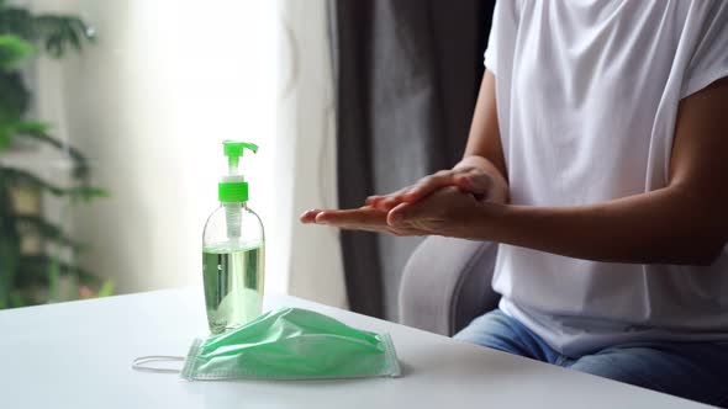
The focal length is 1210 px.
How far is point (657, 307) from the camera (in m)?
1.026
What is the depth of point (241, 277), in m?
0.944
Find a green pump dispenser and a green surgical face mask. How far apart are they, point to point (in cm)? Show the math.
Green pump dispenser: at (232, 249), depth: about 93.8 cm
Green surgical face mask: at (288, 350), depth: about 83.6 cm
Offset in the image plane: about 8.2 cm
Depth offset = 93.8 - 83.6 = 10.2 cm
Straight-line distance = sqrt(offset in the image plane^2 + depth offset^2) = sqrt(8.2^2 + 10.2^2) = 13.1 cm
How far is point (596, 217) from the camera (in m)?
0.962
